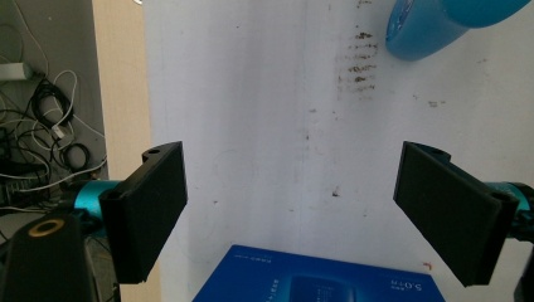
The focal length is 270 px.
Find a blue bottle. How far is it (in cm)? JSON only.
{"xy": [428, 22], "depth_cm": 18.5}
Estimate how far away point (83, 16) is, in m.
1.163
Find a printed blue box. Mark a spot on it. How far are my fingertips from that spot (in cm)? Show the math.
Where the fingertips would meet: at (291, 166), depth ≈ 11.2 cm
Printed blue box: at (258, 274), depth ≈ 30.9 cm
Ahead = object depth - fingertip depth = 30.9 - 11.2 = 19.7 cm
Right of the fingertips ≈ -1.9 cm
Down from the fingertips ≈ 13.5 cm
Total distance = √(ahead² + right² + down²) = √(19.7² + (-1.9)² + 13.5²) = 24.0 cm
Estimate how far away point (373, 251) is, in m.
0.331
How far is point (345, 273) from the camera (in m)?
0.316
